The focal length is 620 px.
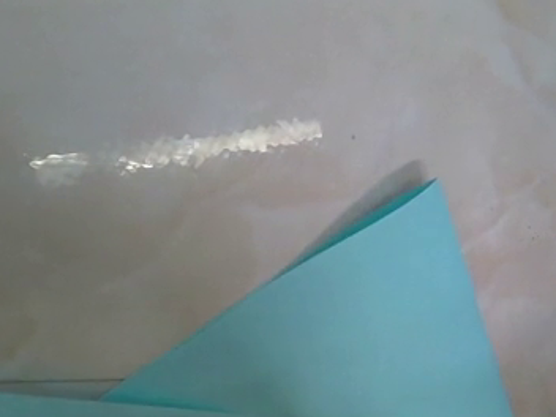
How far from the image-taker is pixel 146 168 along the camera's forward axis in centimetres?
7.4

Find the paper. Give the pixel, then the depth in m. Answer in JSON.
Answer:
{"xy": [356, 341], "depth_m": 0.093}

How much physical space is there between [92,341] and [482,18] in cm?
7.6

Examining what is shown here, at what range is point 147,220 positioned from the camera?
75mm

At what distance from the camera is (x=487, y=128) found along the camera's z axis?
10.3 centimetres

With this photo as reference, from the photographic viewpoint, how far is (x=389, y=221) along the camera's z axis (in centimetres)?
9.3

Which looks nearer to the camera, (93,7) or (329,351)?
(93,7)

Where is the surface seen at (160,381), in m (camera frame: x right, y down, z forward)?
(-0.015, 0.022, 0.077)

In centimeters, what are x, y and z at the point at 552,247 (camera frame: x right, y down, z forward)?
(5.2, 0.7, 11.6)

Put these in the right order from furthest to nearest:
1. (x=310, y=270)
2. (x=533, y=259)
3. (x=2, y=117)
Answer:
(x=533, y=259)
(x=310, y=270)
(x=2, y=117)

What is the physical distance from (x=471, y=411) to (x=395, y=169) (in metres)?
0.048

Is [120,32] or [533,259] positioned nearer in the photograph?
[120,32]

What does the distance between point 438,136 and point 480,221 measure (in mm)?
18

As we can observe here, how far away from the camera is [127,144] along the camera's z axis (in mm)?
73

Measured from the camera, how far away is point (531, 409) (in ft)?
0.387

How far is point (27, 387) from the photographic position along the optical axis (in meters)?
0.070

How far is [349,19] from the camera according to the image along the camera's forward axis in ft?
0.286

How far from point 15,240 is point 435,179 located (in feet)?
0.201
